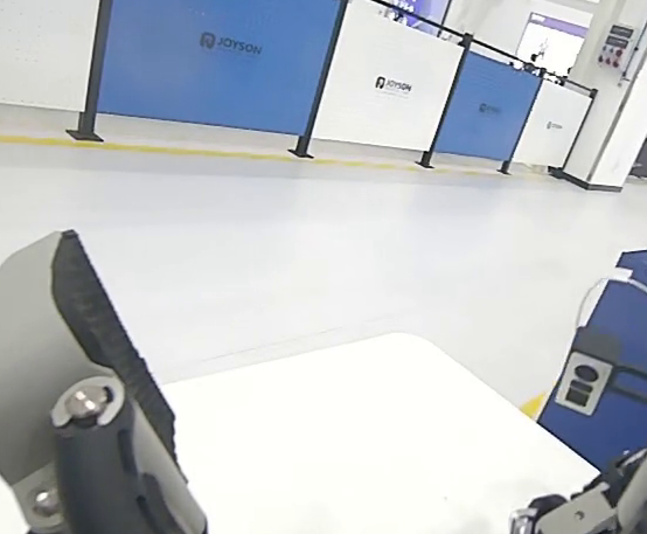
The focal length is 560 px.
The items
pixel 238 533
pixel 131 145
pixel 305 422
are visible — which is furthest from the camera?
pixel 131 145

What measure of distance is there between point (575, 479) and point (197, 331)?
1381 millimetres

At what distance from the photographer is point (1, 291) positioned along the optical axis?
0.097 m

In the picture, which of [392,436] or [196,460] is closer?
[196,460]

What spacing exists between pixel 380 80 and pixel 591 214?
237.2 cm

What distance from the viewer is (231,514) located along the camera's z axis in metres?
0.482

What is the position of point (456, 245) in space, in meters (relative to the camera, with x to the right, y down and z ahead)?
(0.770, -0.122, 3.198)

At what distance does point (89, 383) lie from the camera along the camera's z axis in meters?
0.090

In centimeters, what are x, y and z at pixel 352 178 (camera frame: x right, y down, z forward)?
(19.8, -61.3, 386.6)

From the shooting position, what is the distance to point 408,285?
2569mm

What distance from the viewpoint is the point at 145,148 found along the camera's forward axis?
3.229 m

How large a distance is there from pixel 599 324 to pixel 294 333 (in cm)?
124.4

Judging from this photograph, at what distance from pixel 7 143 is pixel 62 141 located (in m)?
0.271

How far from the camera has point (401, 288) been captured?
2527 mm

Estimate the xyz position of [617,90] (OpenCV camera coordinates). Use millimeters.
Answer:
(2805, -1699, 4951)

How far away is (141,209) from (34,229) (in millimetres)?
487

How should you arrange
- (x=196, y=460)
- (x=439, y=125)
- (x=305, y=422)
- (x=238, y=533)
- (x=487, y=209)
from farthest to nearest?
(x=439, y=125) → (x=487, y=209) → (x=305, y=422) → (x=196, y=460) → (x=238, y=533)

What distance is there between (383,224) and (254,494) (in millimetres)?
2757

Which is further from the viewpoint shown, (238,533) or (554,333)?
(554,333)

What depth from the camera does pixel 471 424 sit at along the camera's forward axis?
68.2 cm

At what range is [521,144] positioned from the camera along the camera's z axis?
17.002 ft

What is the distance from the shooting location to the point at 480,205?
4.178 m

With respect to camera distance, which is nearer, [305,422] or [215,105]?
[305,422]
